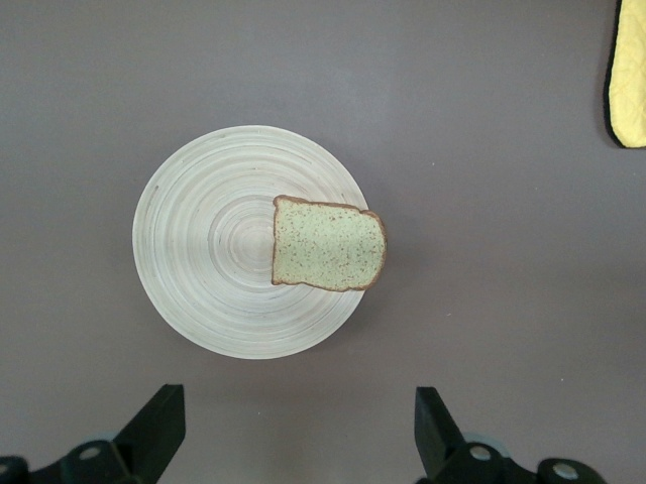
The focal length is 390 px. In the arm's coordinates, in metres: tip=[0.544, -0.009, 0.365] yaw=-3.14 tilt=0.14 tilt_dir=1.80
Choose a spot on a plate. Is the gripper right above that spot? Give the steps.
Plate: pixel (203, 227)
Where the gripper would land: (308, 235)
Gap right in the image ≈ -0.136 m
Gap up in the image ≈ 0.010 m
Image right, in the arm's axes = (cos(yaw), sin(yaw)) = (cos(-3.14), sin(-3.14)) = (-1.000, -0.002)
Image up, in the arm's axes = (-sin(yaw), cos(yaw)) = (0.002, -1.000)
Move = gap right × image right + gap up × image up = -0.136 × (-1.000, -0.002) + 0.010 × (0.002, -1.000) = (0.136, -0.010) m
New position = tip + move = (0.544, -0.009) + (0.136, -0.010) = (0.680, -0.019) m
Distance to move = √(0.136² + (-0.010)²) = 0.136 m
Lined up (within 0.02 m)? 0.136 ≥ 0.02, so no
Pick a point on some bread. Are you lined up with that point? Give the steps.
Bread: pixel (328, 244)
Where the gripper would land: (308, 235)
Gap right in the image ≈ 0.024 m
Gap up in the image ≈ -0.010 m
Image right, in the arm's axes = (cos(yaw), sin(yaw)) = (cos(-3.14), sin(-3.14)) = (-1.000, -0.002)
Image up, in the arm's axes = (-sin(yaw), cos(yaw)) = (0.002, -1.000)
Move = gap right × image right + gap up × image up = 0.024 × (-1.000, -0.002) + (-0.010) × (0.002, -1.000) = (-0.024, 0.010) m
New position = tip + move = (0.544, -0.009) + (-0.024, 0.010) = (0.520, 0.001) m
Distance to move = √((-0.024)² + 0.010²) = 0.026 m
Lined up (within 0.02 m)? 0.026 ≥ 0.02, so no
